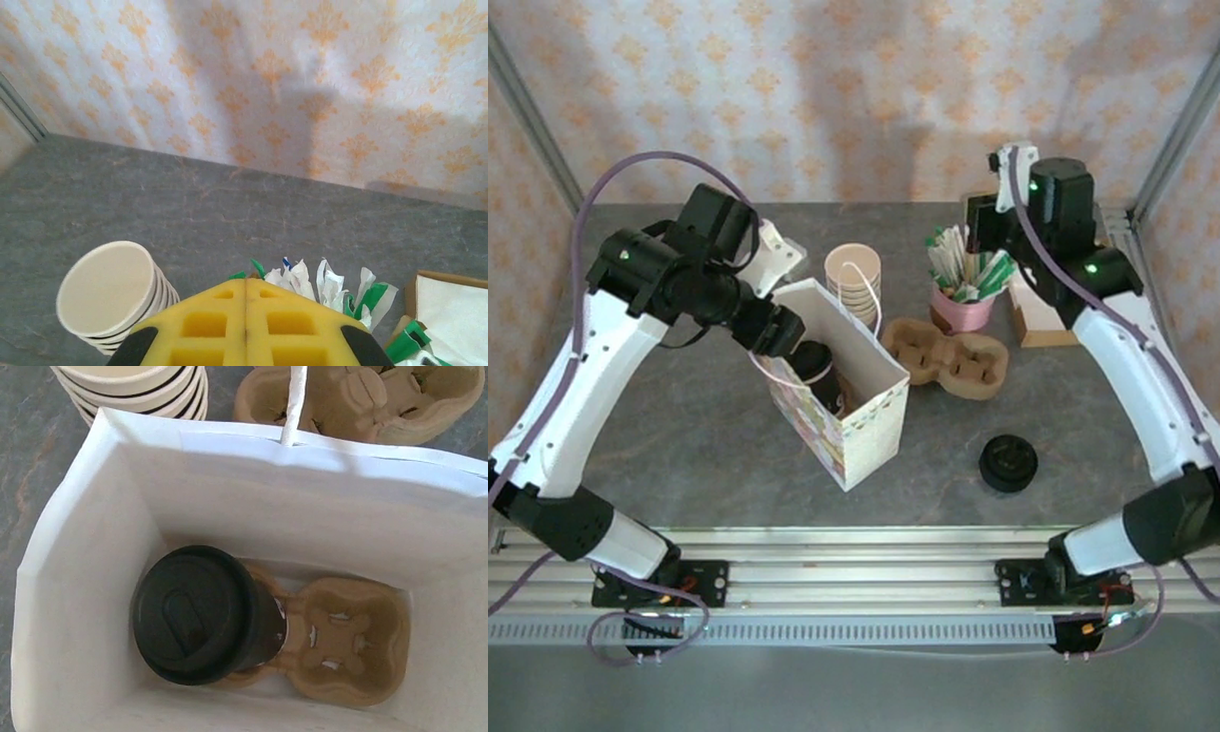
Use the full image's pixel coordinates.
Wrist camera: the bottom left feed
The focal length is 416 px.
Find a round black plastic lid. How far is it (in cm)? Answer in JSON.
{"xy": [199, 616], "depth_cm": 25.0}
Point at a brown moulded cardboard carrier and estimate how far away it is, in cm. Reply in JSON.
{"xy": [347, 642], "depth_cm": 38.9}
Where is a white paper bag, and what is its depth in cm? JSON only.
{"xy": [331, 510], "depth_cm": 19.9}
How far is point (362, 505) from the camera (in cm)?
18.6
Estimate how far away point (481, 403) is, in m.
0.430
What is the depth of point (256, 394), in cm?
33.4
